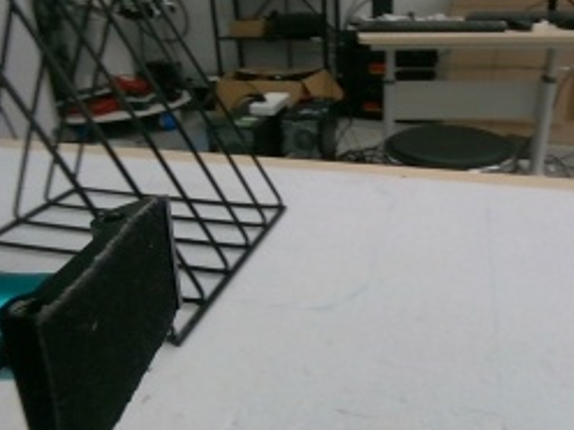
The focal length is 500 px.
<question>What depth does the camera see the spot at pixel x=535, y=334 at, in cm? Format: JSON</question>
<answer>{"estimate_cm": 24.2}</answer>
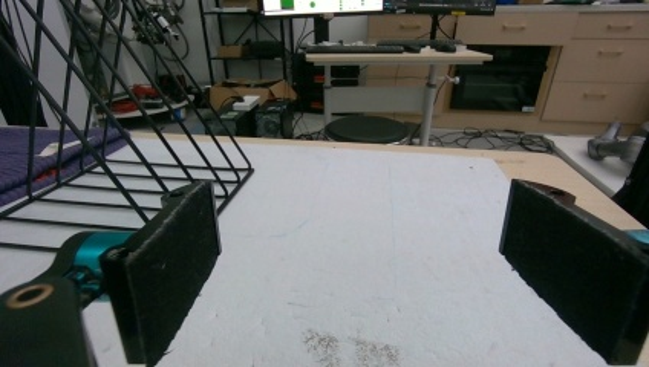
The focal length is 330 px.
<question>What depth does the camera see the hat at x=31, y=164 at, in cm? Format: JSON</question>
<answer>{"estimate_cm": 29.0}</answer>
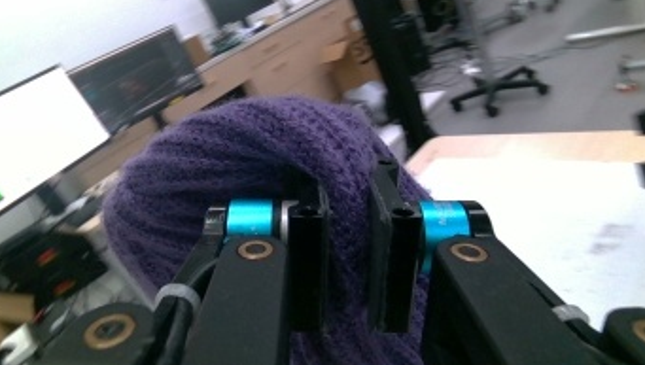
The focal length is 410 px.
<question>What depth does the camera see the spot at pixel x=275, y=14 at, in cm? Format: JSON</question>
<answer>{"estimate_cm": 341.0}</answer>
